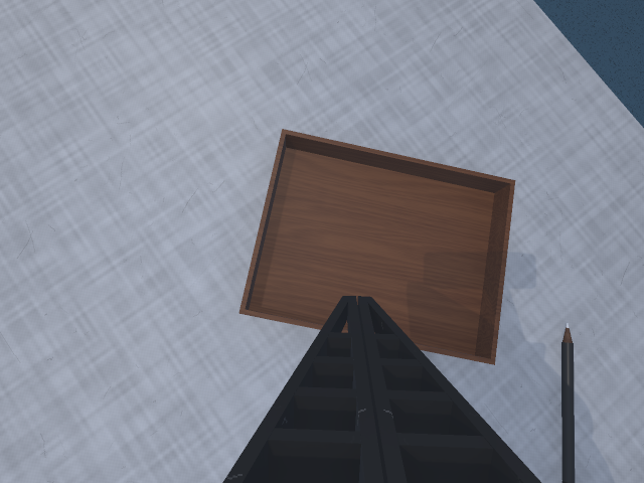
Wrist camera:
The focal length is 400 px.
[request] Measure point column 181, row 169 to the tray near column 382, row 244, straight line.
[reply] Looks like 6.7 in.
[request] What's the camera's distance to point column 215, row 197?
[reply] Roughly 12.4 in from the viewpoint.
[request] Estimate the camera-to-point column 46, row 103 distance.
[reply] About 12.6 in from the camera.
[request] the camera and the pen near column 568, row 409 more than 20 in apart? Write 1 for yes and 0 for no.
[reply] 0
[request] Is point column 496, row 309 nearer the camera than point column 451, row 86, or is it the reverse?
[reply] Point column 496, row 309 is the nearer one.
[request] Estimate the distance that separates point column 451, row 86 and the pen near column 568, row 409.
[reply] Roughly 10.8 in.
